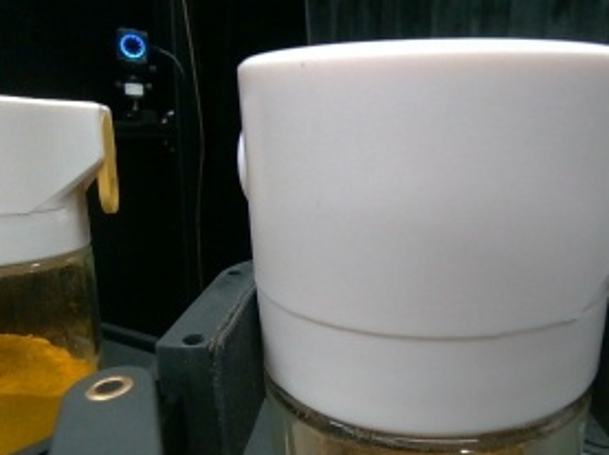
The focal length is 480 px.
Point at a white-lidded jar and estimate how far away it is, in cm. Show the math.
Position in the image: (462, 247)
Endpoints: (483, 40), (483, 431)
Size in pixels = 431 − 40 = 391 px
True size ≈ 5.0 cm
Distance from the camera = focal length × true size ÷ size in pixels = 480 × 5.0 ÷ 391 = 6.1 cm
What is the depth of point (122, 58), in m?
1.107
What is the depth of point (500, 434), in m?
0.067
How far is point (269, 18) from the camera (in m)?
1.212
